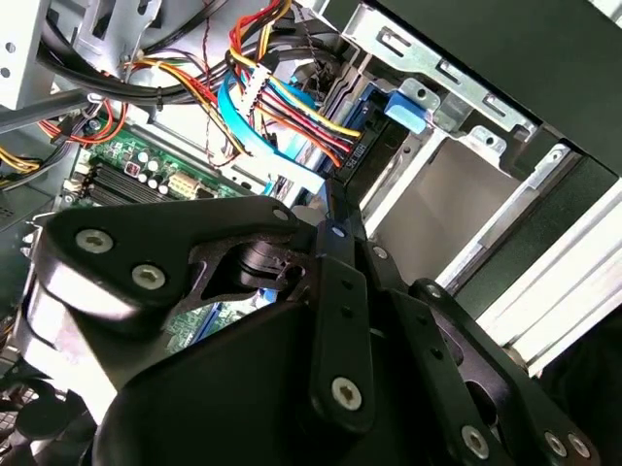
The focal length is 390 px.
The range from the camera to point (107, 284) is 6 centimeters.
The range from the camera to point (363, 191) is 18 centimeters.
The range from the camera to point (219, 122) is 23 centimeters.
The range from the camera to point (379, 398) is 8 centimeters.
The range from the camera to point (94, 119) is 29 centimeters.
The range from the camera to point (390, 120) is 16 centimeters.
